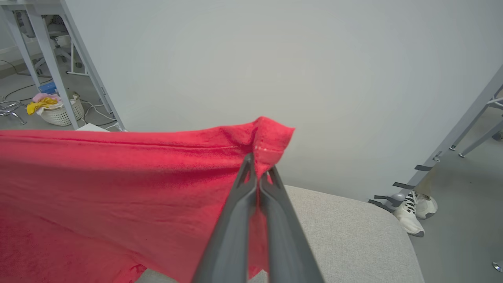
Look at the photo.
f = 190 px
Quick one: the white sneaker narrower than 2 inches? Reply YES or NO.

NO

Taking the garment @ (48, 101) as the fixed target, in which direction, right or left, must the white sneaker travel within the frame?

left

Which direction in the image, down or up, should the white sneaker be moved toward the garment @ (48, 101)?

up

